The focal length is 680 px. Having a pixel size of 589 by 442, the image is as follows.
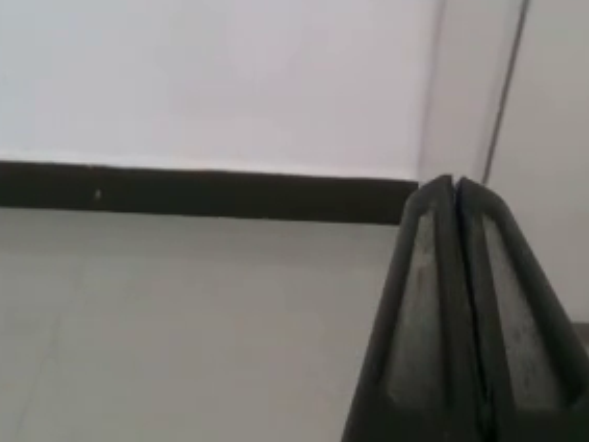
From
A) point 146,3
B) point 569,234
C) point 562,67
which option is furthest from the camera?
point 146,3

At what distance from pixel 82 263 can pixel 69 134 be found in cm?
14.2

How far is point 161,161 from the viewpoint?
79.8 cm

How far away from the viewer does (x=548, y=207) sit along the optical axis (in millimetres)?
484

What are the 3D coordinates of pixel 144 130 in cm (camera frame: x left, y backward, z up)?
(16.2, -77.3, 9.9)

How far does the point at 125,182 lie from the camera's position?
2.651 ft

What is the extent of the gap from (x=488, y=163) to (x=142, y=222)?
486 mm

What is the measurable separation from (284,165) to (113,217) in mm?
213

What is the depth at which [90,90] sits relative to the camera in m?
0.75

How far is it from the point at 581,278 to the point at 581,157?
13.1 cm

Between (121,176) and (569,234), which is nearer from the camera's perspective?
(569,234)

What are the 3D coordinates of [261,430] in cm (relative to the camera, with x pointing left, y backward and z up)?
(3.1, -65.3, -19.9)

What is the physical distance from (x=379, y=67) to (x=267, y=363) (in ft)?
1.07

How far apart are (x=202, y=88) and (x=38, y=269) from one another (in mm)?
271

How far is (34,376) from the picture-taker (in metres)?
0.70

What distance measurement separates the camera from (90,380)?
2.280ft

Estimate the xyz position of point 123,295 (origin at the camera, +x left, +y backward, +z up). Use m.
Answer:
(0.182, -0.762, -0.080)

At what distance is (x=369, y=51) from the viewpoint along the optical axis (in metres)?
0.69

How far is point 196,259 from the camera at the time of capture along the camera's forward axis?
0.79 meters

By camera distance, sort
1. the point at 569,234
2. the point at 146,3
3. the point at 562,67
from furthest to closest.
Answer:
the point at 146,3 > the point at 569,234 > the point at 562,67

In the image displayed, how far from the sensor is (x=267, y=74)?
2.356ft

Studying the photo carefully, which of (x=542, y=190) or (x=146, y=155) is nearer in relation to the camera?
(x=542, y=190)
